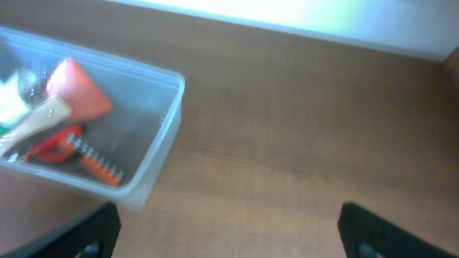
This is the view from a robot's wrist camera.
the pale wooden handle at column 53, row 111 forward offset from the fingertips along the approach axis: 26 cm
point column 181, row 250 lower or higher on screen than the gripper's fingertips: lower
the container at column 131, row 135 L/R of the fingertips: left
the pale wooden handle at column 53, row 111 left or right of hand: left
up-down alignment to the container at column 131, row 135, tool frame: 10 cm down
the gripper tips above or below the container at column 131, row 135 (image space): below
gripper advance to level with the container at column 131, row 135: 28 cm
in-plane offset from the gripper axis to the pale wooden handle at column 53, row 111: 27 cm to the left / 5 cm down
